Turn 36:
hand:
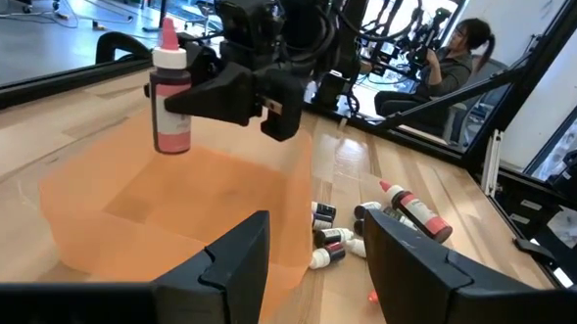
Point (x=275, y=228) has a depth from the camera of 340 millimeters.
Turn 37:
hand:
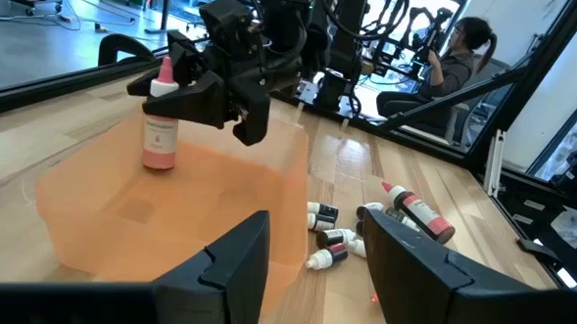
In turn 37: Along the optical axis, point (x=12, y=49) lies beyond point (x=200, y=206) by 2122 millimeters.
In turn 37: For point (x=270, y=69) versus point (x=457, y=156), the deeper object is point (x=457, y=156).
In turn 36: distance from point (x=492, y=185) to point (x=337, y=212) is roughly 428 millimeters
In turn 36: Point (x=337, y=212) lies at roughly 406 millimeters from the camera.
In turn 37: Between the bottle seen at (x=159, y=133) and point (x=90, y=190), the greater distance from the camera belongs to the bottle seen at (x=159, y=133).
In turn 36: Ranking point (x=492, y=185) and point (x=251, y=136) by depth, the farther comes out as point (x=492, y=185).
